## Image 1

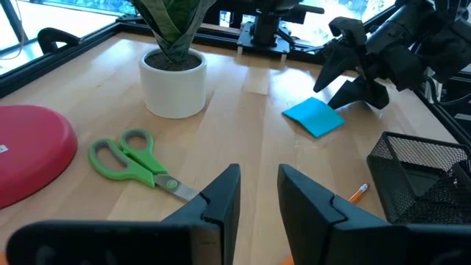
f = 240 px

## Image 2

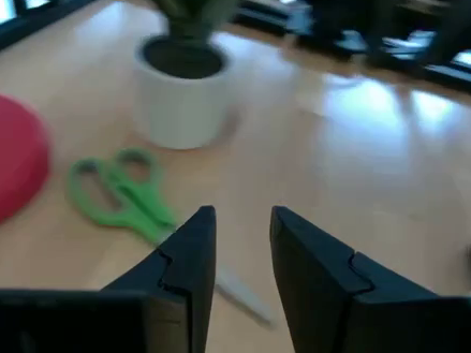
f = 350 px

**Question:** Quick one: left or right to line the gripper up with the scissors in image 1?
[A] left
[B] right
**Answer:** A

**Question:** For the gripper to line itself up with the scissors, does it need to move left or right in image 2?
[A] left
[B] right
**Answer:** A

